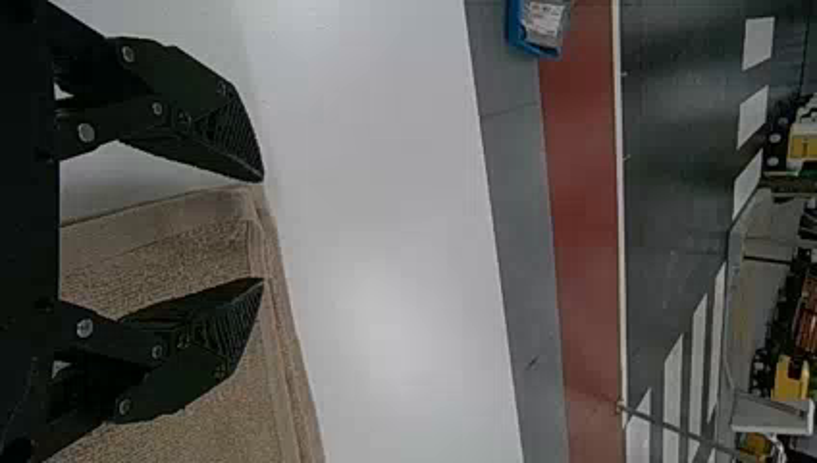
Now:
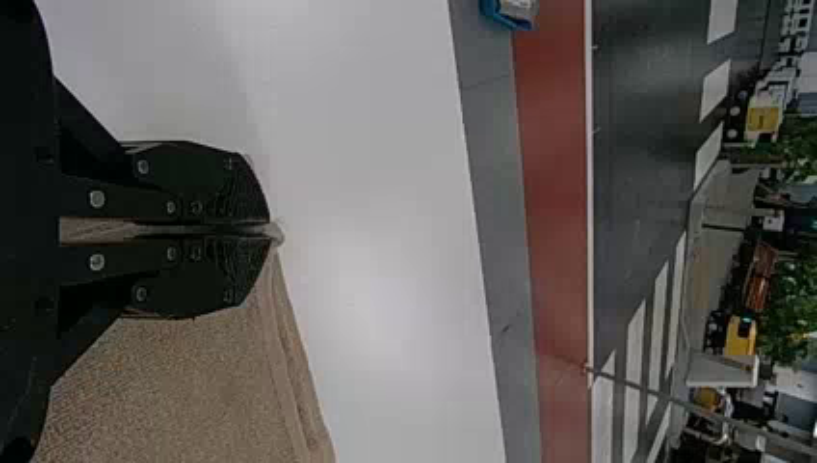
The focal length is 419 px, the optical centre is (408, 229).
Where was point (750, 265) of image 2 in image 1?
[799, 300]
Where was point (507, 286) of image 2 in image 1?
[534, 318]
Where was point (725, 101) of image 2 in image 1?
[764, 128]
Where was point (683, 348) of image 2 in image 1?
[726, 387]
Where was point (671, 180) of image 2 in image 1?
[708, 210]
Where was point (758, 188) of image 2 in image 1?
[803, 218]
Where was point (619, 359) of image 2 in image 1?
[656, 398]
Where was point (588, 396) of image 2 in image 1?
[622, 437]
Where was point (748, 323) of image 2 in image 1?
[799, 363]
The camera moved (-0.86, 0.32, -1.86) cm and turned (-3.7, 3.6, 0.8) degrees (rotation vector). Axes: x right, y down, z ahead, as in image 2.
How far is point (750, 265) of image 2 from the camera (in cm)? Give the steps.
In image 1: (799, 300)
Lens distortion: small
Corrected for the turn = (799, 300) rotated by (3.7, -3.6, -0.8) degrees = (750, 264)
Disparity in y = 264 - 265 = -1 px, too small to triangulate
Depth ≈ 853.5 cm
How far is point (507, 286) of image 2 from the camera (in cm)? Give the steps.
In image 1: (534, 318)
Lens distortion: small
Corrected for the turn = (534, 318) rotated by (3.7, -3.6, -0.8) degrees = (506, 287)
Disparity in x = 506 - 507 = -1 px, too small to triangulate
Depth ≈ 214.6 cm
